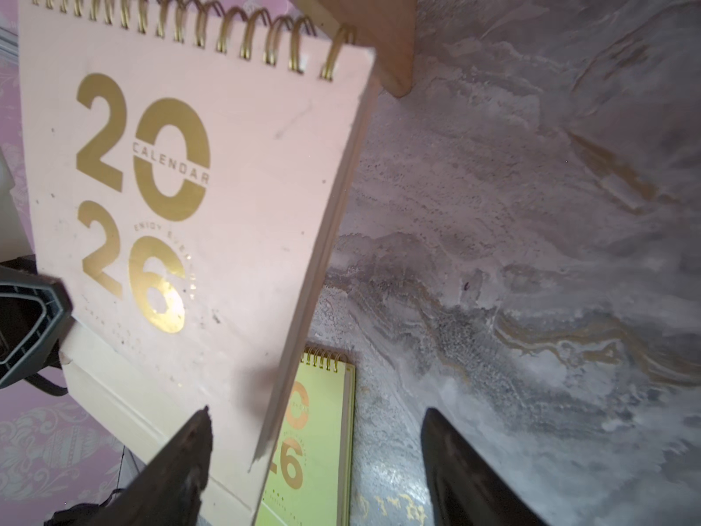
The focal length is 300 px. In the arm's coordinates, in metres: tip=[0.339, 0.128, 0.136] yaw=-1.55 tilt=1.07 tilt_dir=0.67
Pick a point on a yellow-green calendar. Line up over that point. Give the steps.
Yellow-green calendar: at (307, 486)
Where the gripper would land: (470, 396)
Offset right in the picture ≈ -0.134 m
Offset up in the picture ≈ -0.073 m
Picture right, in the arm's axes = (cos(yaw), sin(yaw)) = (cos(-1.55), sin(-1.55)) = (0.021, -1.000)
Picture up, in the arm's axes = (-sin(yaw), cos(yaw)) = (1.000, 0.021)
Move = offset right × picture right + offset up × picture up = -0.134 × (0.021, -1.000) + (-0.073) × (1.000, 0.021) = (-0.076, 0.132) m
Target = tip + move = (0.339, 0.128) + (-0.076, 0.132) = (0.263, 0.260) m
Distance to move = √((-0.076)² + 0.132²) = 0.152 m
Already lined up (within 0.02 m)? 0.152 ≥ 0.02, so no
